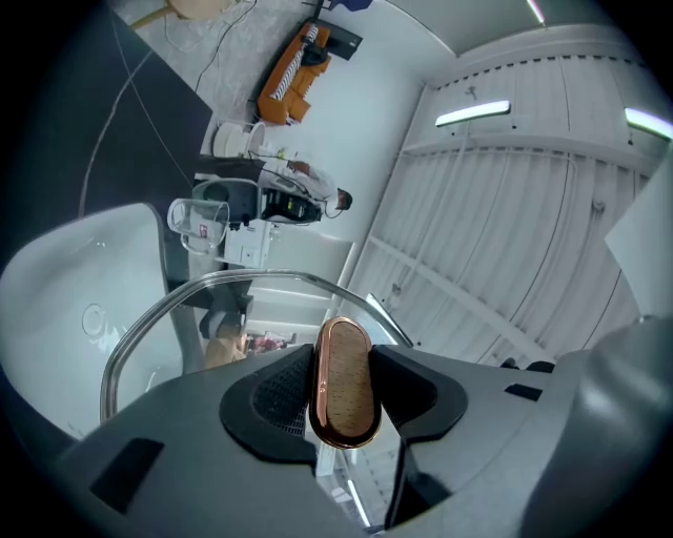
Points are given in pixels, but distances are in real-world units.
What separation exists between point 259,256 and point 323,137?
2.33m

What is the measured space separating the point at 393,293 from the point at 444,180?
1.87m

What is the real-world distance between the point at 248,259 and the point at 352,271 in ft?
7.31

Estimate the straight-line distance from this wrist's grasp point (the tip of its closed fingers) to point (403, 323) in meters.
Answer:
2.50

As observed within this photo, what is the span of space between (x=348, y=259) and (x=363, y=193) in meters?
1.44

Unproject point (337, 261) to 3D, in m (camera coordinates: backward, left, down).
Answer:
(-3.574, 0.110, -0.145)

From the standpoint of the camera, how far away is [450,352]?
1.53 m

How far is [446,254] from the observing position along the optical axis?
6.125ft

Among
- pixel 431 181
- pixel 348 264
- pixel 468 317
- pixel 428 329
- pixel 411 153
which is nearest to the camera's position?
pixel 468 317

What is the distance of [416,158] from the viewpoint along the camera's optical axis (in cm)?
256.0

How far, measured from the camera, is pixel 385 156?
276.1cm

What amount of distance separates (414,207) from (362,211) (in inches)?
42.17

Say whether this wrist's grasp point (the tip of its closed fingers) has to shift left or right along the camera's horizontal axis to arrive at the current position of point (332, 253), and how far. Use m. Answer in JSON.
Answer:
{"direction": "left", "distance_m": 0.206}

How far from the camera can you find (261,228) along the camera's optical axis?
2.27m

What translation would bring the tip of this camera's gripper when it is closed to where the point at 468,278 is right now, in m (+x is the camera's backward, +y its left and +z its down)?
(-1.439, -1.433, 0.077)

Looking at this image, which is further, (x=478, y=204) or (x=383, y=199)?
(x=383, y=199)

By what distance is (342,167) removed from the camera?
265.5 cm

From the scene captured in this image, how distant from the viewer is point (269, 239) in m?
2.78

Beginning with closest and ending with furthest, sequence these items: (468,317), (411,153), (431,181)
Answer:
(468,317)
(431,181)
(411,153)

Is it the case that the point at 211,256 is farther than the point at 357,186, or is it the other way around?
the point at 357,186

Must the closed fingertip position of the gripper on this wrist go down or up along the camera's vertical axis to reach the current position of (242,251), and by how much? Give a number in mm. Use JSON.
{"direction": "up", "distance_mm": 309}

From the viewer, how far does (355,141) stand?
8.146 feet

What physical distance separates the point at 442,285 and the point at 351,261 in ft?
7.27

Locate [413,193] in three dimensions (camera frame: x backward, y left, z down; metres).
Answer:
(-2.558, -1.272, -1.312)

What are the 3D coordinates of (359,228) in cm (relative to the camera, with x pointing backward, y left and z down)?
(-332.8, -36.3, -83.1)

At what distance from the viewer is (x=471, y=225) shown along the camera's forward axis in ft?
5.21

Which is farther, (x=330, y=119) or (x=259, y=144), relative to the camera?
(x=330, y=119)
